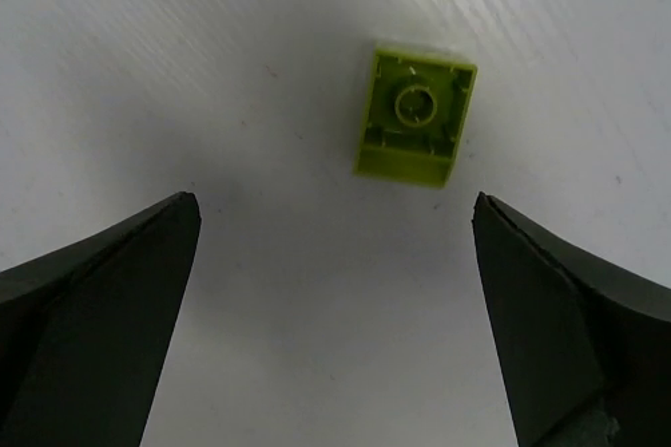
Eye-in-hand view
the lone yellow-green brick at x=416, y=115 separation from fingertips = 0.041 meters
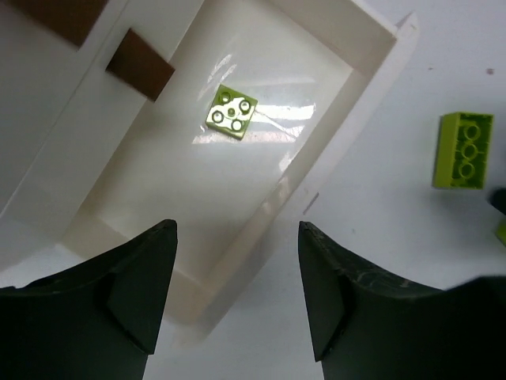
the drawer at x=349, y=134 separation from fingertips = 0.104 meters
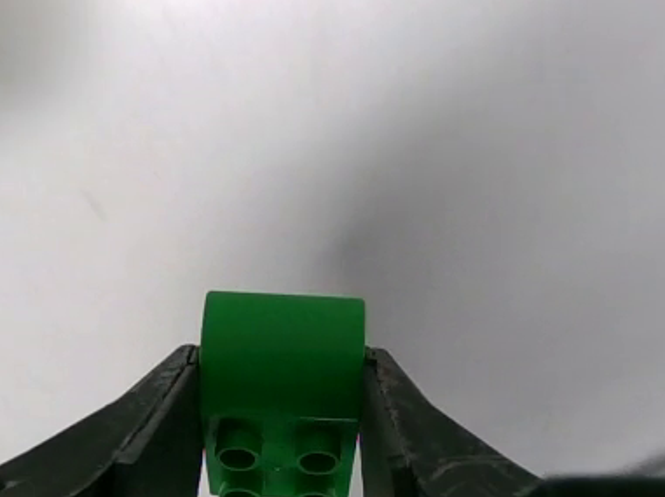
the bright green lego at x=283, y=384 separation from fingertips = 0.013 meters
